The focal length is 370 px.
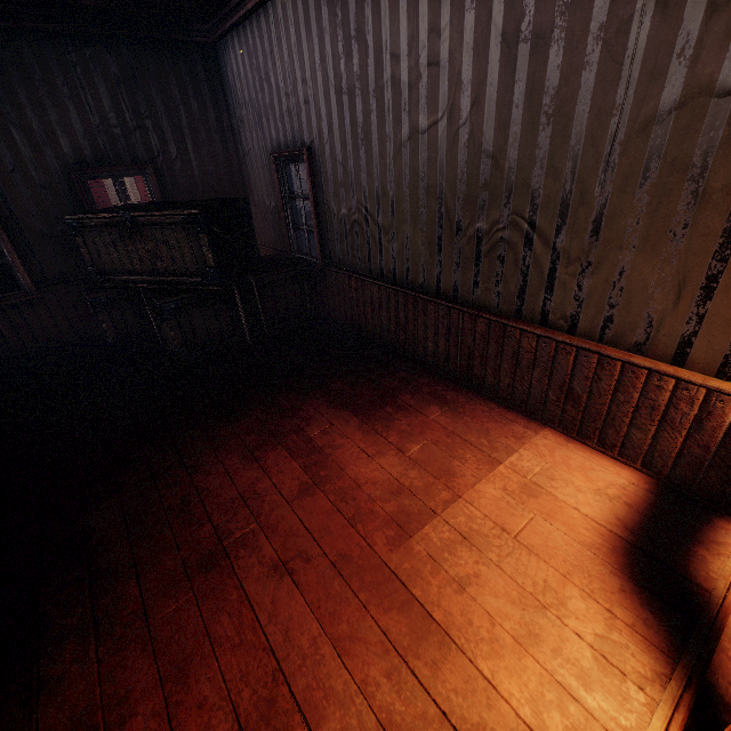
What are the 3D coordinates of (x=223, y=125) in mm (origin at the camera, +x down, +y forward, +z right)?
(-3911, 5945, -2313)

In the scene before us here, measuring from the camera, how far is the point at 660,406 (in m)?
2.43

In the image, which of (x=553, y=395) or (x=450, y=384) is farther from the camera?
(x=450, y=384)

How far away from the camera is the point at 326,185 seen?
180 inches

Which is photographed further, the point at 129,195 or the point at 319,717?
the point at 129,195

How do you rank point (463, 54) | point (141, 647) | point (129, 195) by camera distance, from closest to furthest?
1. point (141, 647)
2. point (463, 54)
3. point (129, 195)

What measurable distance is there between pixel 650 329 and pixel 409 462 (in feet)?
6.20

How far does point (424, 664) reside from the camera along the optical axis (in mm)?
1791

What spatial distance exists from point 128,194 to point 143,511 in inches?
868

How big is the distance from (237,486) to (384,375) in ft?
6.37

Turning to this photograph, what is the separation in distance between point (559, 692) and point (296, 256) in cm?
560

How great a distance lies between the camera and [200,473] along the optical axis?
302 cm

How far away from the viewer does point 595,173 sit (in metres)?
2.28

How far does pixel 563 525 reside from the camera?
7.77ft

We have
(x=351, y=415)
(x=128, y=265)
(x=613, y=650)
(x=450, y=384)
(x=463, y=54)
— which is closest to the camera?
(x=613, y=650)

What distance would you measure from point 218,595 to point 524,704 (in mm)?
1667

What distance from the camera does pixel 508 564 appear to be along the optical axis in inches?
85.8

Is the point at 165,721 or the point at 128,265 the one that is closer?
the point at 165,721

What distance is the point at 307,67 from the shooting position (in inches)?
159

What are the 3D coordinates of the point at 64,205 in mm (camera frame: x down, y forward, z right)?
(-2254, 5133, -4227)

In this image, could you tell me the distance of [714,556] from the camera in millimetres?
2131

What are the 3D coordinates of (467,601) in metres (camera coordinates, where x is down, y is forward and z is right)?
(1.30, 2.02, 0.57)

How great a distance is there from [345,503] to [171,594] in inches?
46.2
